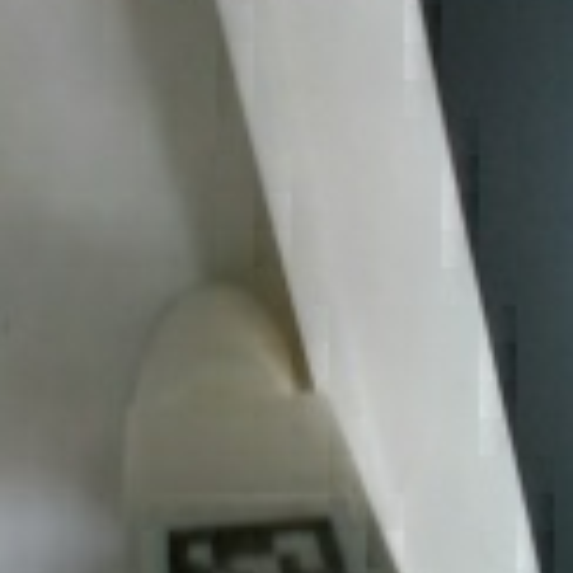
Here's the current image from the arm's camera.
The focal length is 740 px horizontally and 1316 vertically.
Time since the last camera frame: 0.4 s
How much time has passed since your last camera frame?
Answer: It has been 0.4 s since my last camera frame.
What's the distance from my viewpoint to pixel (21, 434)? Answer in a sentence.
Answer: The depth of pixel (21, 434) is 14.1 centimeters.
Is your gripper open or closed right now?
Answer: Not clear from this photo
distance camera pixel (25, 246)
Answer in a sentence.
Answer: The range from the camera to pixel (25, 246) is 13.6 centimeters.
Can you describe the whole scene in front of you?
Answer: A pale, straight-edged strip runs diagonally down the view, with a dark grey area to its right and a blurry off-white surface to its left. At the bottom, beside the strip, is a cream-coloured piece with a rounded top and part of a black-and-white blocky pattern. The picture is quite blurry.
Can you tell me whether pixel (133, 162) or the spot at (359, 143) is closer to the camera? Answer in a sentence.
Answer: Of pixel (133, 162) and the spot at (359, 143), the one in front from the camera's view is the spot at (359, 143).
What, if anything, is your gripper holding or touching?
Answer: Can't tell from this view
